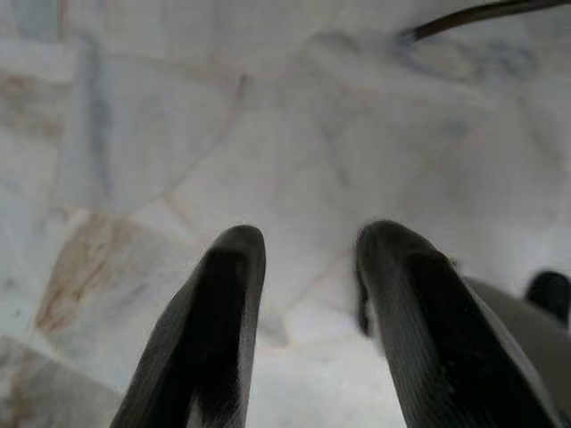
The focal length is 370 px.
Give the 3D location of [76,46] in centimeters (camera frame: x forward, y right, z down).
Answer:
(81.8, -48.2, -38.0)

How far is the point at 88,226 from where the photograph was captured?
0.73 metres

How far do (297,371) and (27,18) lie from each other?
97.7cm

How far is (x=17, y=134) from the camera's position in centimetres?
81.7

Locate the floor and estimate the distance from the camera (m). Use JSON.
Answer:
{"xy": [268, 135], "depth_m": 0.678}

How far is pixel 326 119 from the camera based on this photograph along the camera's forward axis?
66.2 centimetres

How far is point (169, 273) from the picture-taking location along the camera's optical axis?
0.70 metres

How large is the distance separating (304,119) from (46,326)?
671 mm

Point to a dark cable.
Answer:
(473, 15)

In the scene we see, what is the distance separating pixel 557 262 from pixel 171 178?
713 mm

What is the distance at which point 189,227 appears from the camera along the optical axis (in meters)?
0.69

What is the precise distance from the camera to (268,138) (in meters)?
0.68

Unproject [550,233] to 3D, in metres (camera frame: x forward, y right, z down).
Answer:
(0.623, 0.454, 0.034)

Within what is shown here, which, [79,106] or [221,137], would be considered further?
[79,106]

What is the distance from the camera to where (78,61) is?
816 millimetres

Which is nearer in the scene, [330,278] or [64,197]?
[330,278]

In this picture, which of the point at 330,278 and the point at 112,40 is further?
the point at 112,40

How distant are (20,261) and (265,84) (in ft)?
2.06

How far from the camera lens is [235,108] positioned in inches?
27.86
